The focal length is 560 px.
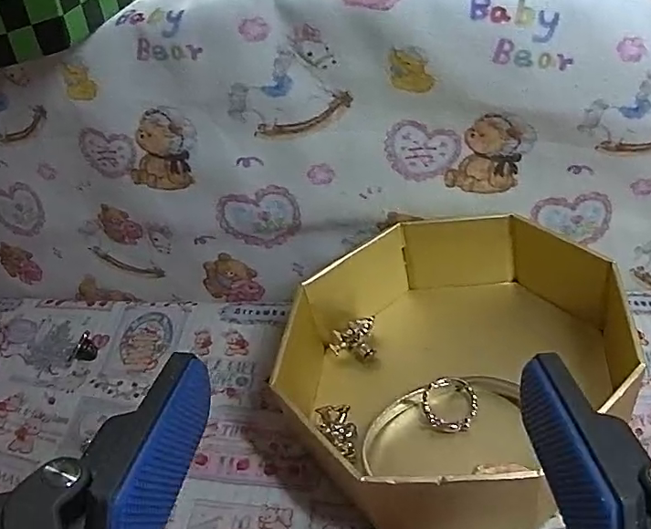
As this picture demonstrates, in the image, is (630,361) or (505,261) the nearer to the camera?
(630,361)

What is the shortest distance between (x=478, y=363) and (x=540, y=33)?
5.05 inches

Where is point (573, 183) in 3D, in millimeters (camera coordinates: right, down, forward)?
(101, -32, 211)

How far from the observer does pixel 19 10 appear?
167mm

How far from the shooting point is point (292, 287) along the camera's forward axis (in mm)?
269

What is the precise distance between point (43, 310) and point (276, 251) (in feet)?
0.48

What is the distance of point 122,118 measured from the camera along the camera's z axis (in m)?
0.22

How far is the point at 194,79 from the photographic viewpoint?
7.97 inches

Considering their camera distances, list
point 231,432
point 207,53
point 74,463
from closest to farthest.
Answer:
point 74,463
point 207,53
point 231,432

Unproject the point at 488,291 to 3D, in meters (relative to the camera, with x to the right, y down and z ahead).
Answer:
(0.073, 0.013, 0.244)

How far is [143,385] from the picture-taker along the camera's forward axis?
0.24 meters

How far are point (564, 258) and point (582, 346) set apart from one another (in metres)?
0.04

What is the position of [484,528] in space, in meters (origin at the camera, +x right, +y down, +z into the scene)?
(0.048, 0.085, 0.158)

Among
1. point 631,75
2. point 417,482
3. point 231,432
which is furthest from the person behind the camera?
point 231,432

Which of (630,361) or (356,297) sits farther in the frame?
(356,297)

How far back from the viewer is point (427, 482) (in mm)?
143

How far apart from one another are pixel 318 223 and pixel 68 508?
18.0 centimetres

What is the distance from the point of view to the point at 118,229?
0.851 feet

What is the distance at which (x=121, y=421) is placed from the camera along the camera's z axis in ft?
0.30

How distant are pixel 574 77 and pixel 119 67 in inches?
6.79

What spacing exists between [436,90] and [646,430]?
0.15 meters

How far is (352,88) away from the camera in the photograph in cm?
19.9

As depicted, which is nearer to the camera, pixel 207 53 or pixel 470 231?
pixel 207 53
